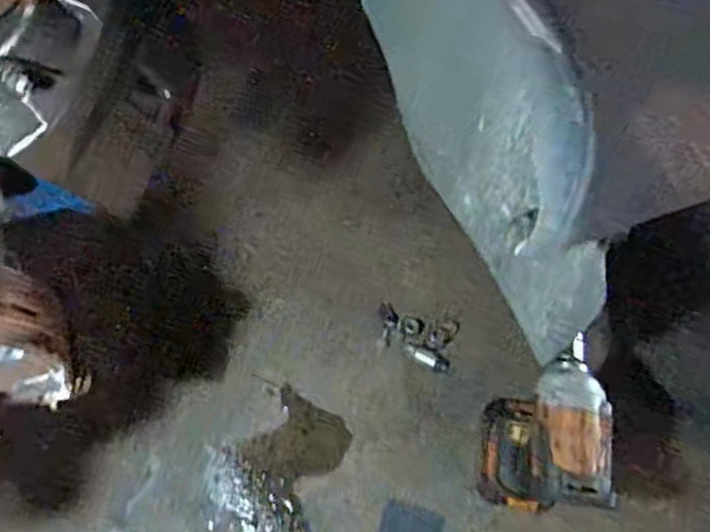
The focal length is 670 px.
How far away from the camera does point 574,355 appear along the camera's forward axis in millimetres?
687

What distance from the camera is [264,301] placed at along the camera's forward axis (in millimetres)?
934

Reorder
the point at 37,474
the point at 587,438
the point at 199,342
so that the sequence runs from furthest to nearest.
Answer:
the point at 199,342 > the point at 37,474 > the point at 587,438

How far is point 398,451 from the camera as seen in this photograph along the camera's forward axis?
888 mm

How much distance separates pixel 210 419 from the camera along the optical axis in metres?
0.874

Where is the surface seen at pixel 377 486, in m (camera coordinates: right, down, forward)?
(0.024, 0.267, 0.864)

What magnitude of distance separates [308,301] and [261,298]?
6.5 centimetres

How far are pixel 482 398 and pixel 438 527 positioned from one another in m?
0.161

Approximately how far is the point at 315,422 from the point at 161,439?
19.4cm

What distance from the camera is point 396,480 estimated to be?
2.855 feet

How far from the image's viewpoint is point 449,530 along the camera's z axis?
85.1 centimetres

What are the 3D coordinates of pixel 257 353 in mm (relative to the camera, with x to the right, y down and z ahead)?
(-132, 115, 910)

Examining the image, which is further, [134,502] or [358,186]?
[358,186]

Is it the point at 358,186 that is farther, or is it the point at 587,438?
the point at 358,186

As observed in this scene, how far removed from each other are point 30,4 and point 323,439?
670 millimetres

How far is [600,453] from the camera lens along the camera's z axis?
25.12 inches

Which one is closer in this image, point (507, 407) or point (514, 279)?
point (514, 279)

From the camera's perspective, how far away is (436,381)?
0.904m

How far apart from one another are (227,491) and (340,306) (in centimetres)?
27.3

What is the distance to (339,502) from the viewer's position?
85.5cm

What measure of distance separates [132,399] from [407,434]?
353 mm

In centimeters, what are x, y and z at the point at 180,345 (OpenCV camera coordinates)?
(-23.3, 10.4, 89.2)

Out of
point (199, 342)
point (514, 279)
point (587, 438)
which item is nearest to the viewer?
point (514, 279)
